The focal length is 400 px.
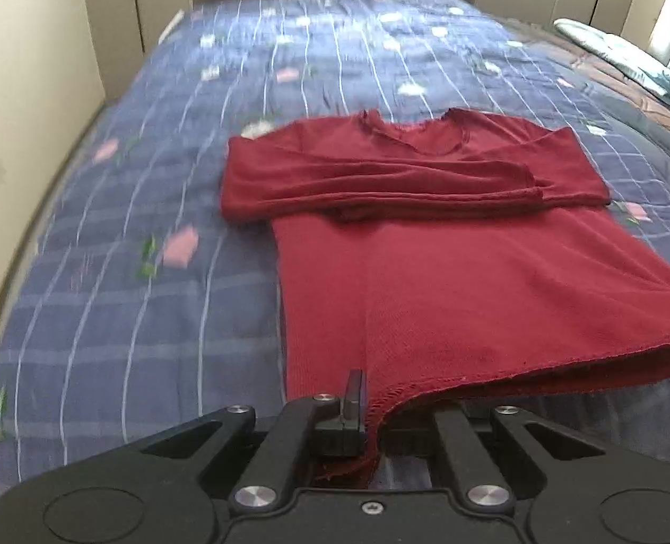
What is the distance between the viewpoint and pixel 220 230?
395 millimetres

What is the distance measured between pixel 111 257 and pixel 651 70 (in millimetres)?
1541

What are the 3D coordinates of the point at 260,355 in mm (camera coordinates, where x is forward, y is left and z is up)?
(307, 59, -65)

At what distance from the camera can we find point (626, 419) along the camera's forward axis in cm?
25.2

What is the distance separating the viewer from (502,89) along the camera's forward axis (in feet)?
2.105

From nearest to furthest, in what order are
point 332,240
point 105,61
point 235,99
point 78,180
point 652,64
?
point 332,240 < point 78,180 < point 235,99 < point 652,64 < point 105,61

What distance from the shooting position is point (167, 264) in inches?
14.54

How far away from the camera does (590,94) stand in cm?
79.3

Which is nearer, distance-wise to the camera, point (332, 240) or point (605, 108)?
point (332, 240)

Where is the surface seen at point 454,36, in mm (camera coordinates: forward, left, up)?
(842, -285, 598)

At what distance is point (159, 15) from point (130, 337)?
5.891 ft

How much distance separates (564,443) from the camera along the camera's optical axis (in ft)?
0.238

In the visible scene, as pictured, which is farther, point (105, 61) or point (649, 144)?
point (105, 61)

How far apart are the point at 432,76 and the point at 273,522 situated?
29.73 inches

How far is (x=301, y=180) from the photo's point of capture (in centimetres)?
39.1

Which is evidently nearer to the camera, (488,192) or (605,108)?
(488,192)

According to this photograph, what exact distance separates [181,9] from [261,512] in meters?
1.990

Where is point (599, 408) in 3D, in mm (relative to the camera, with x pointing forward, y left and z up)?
(258, -213, -111)

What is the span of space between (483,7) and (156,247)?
1954mm

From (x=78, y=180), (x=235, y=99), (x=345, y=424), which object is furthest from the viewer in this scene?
(x=235, y=99)

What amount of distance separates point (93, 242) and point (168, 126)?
0.238 m

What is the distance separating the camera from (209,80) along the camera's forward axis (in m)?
0.645

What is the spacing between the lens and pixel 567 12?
1522 mm
